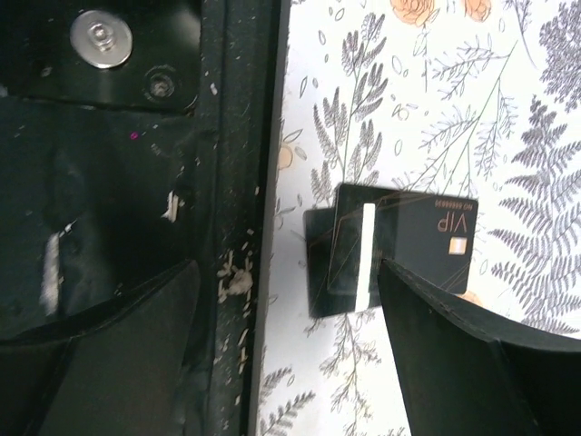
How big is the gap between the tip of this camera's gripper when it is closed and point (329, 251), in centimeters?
3.1

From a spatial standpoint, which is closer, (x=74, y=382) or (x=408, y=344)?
(x=74, y=382)

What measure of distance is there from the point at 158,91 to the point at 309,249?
93 mm

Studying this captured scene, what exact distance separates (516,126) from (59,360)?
0.233 m

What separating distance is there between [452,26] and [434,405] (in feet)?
0.585

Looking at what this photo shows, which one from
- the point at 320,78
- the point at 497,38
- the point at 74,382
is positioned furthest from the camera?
the point at 497,38

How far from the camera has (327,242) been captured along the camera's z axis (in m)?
0.171

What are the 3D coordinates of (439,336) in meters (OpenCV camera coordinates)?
(0.037, 0.029, 0.089)

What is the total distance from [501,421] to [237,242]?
12.8 cm

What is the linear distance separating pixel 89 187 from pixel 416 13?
17.1 cm

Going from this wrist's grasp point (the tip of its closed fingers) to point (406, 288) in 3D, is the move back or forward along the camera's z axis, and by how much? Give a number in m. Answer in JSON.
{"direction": "back", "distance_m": 0.034}

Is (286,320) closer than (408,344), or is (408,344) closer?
(408,344)

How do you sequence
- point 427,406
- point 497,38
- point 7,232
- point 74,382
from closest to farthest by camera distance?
point 74,382
point 427,406
point 7,232
point 497,38

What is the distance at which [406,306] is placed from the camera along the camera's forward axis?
115 millimetres

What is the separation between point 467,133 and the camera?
0.191 metres

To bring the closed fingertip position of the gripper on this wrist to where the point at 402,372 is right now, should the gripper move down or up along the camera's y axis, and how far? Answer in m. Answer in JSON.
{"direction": "down", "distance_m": 0.031}

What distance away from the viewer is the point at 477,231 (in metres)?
0.200

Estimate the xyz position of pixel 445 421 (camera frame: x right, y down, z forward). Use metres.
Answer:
(0.038, 0.049, 0.086)

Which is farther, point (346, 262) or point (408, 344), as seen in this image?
point (346, 262)

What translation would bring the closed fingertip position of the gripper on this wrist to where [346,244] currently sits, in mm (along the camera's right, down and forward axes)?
(29, -8, 26)

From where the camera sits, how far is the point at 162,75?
139mm

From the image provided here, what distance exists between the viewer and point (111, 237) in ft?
0.474

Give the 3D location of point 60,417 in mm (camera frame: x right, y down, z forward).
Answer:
(-42, 35, 64)

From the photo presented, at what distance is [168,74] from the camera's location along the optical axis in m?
0.140

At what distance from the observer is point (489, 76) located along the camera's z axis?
19.2cm

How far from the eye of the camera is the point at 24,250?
133 mm

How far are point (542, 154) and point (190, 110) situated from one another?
0.202 m
